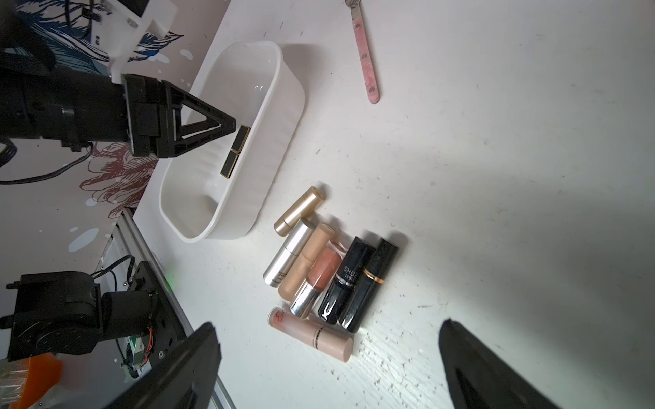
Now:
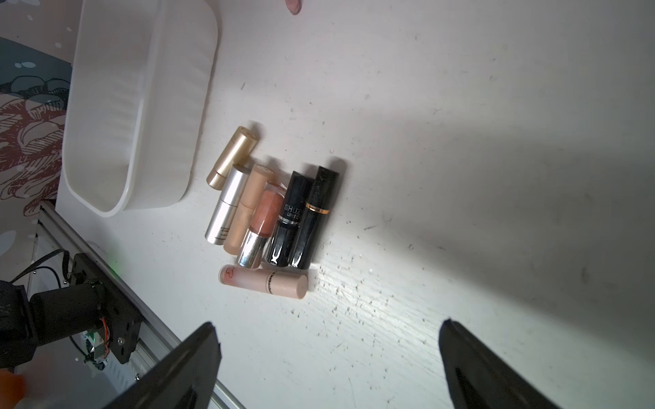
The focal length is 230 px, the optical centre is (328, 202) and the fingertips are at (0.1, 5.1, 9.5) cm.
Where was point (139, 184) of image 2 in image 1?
[220, 220]
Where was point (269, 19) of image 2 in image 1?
[350, 102]
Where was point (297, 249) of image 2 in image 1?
[350, 311]
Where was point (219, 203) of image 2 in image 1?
[281, 249]
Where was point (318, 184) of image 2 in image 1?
[379, 255]
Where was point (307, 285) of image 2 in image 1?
[352, 348]
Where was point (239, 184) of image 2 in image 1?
[303, 236]
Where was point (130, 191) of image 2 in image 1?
[213, 225]
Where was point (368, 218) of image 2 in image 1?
[423, 297]
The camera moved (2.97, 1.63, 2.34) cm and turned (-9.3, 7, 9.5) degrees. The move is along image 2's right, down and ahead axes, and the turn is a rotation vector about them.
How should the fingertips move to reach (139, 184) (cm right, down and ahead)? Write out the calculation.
In image 1: (220, 220)
Lens distortion: small
With the camera's turn undone = (220, 220) rotated by (9.3, -7, -9.5) degrees = (186, 204)
Shift in x = 186 - 139 = 47 px
Pixels from centre = 186 - 328 = -142 px
Depth = (focal length × move right - pixels from centre × move ahead) / shift = (230 × 2.97 - (-142) × 2.34) / 47 = (683.1 - (-332.28)) / 47 = 1015.38 / 47 = 21.6 cm
Right of the camera ≈ -17.8 cm
Down from the camera ≈ -1.5 cm
From the fingertips = (right, down, depth) - fingertips = (-17.8, -1.5, 21.6) - (0.1, 5.1, 9.5) = (-17.9, -6.6, 12.1) cm
Would closing now pinch that exact spot? no
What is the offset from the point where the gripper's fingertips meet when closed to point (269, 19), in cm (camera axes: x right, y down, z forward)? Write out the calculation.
In image 1: (350, 102)
Lens distortion: small, but non-square pixels can throw off triangulation
Estimated depth ≈ 22.5 cm
Right of the camera ≈ -5.8 cm
Down from the camera ≈ -16.7 cm
From the fingertips = (right, down, depth) - fingertips = (-5.8, -16.7, 22.5) - (0.1, 5.1, 9.5) = (-5.9, -21.8, 13.0) cm
Would closing now pinch that exact spot? no
